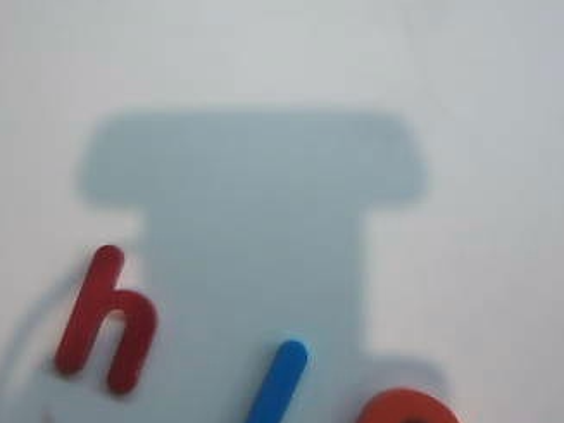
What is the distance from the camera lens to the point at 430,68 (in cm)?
20.3

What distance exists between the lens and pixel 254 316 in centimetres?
19.3

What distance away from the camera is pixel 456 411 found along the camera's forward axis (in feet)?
0.624

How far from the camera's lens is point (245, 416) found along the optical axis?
0.189 m

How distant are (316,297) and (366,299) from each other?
0.039 feet

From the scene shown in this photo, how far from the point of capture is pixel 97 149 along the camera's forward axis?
19.9 cm

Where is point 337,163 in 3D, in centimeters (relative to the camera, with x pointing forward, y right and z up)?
(19.9, 1.4, 1.2)

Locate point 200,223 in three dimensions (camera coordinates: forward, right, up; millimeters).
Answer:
(196, -20, -3)

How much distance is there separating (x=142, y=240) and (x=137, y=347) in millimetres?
26

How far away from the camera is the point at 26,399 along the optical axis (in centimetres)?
18.8

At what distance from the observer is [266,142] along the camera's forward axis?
0.200 metres

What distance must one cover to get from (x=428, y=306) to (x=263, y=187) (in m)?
0.049

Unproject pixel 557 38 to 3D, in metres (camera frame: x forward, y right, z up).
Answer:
(0.205, 0.070, 0.044)

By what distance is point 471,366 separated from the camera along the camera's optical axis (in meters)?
0.192

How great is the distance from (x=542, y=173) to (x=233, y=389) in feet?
0.302

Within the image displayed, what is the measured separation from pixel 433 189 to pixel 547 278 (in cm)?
3.4

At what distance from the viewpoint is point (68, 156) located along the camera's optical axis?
198mm

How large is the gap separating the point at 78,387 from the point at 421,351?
8.2 centimetres
